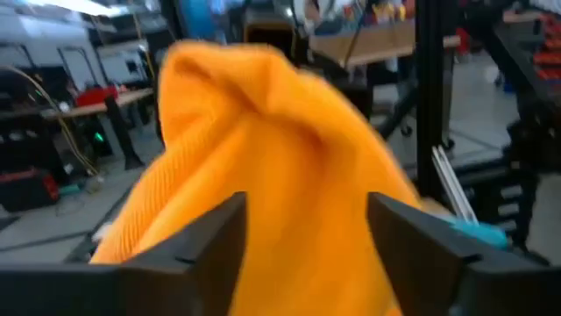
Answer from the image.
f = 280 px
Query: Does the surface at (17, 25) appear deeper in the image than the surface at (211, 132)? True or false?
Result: true
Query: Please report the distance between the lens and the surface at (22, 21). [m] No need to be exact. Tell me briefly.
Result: About 4.0 meters from the camera.
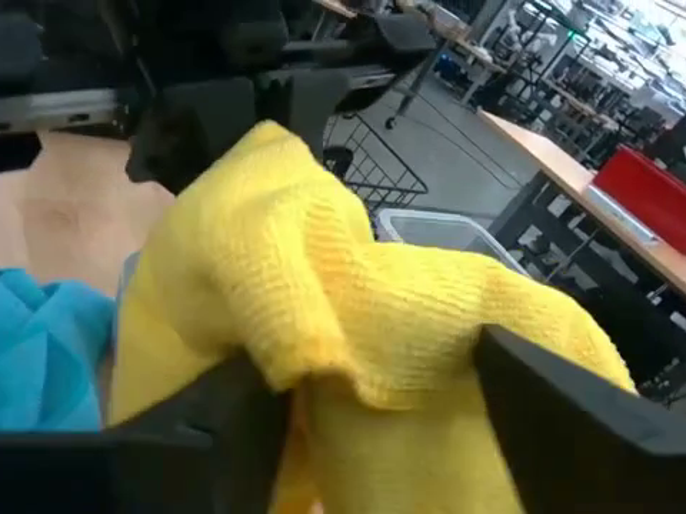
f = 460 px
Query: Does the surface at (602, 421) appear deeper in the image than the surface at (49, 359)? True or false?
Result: false
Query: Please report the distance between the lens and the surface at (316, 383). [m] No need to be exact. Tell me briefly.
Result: About 0.1 meters from the camera.
